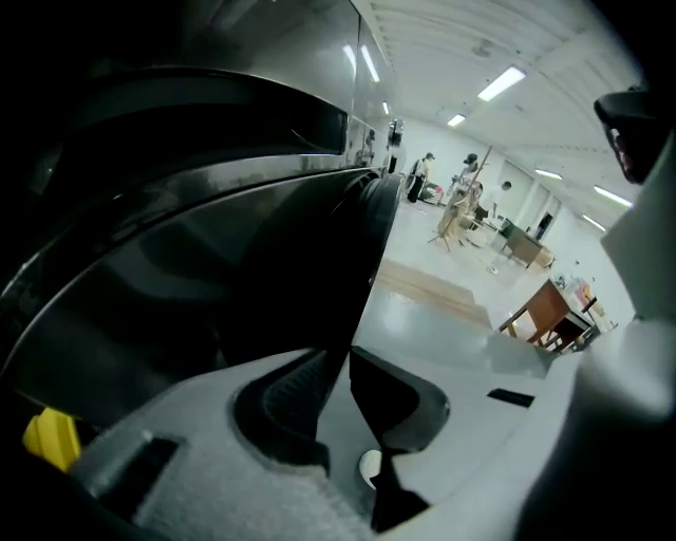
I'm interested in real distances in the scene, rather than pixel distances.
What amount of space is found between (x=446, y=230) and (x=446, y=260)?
0.688 meters

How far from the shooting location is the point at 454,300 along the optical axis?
4.082 feet

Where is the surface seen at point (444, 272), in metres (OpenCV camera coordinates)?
(1.302, 0.035, 1.726)

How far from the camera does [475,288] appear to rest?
1.532 metres

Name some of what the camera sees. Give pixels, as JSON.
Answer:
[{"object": "dark curved pane", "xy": [212, 265]}]

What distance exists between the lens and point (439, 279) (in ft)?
4.932

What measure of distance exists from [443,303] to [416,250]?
1.006 m

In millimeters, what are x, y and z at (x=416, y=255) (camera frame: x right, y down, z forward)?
(1041, -183, 1949)

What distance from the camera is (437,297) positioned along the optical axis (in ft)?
4.117

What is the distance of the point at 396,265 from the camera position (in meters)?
1.609

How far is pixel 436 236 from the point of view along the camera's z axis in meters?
2.490

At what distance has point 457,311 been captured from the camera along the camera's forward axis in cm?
112.9

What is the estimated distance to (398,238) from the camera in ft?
7.389
